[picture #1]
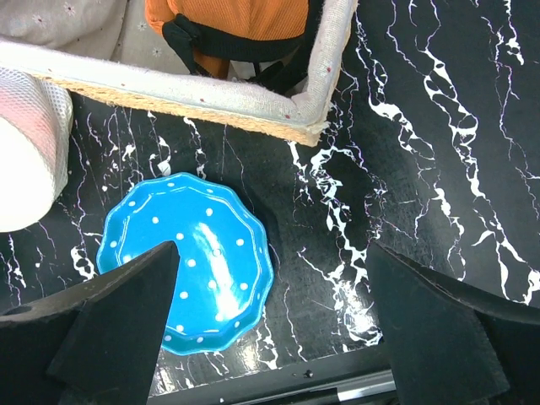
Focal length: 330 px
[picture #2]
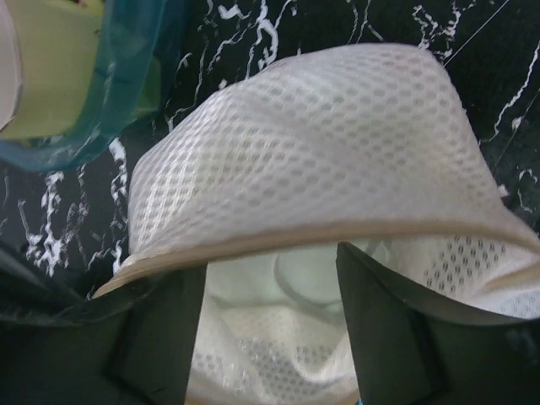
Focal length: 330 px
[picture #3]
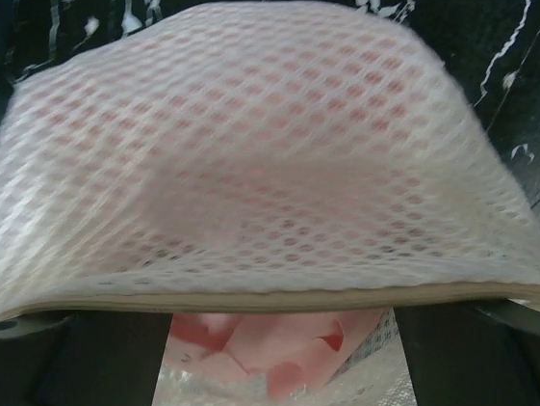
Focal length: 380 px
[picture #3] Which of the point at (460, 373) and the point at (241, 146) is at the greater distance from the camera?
the point at (241, 146)
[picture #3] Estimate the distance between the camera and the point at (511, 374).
2.6 inches
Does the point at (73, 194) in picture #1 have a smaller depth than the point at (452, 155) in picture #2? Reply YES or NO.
NO
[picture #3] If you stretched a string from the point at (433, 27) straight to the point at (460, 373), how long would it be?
4.8 inches
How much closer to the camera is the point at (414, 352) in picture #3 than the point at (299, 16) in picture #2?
3.6 inches
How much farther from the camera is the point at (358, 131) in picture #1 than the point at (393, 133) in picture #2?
9.0 inches
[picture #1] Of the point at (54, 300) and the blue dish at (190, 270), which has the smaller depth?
the point at (54, 300)
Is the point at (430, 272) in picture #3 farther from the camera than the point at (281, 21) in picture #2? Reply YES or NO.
NO
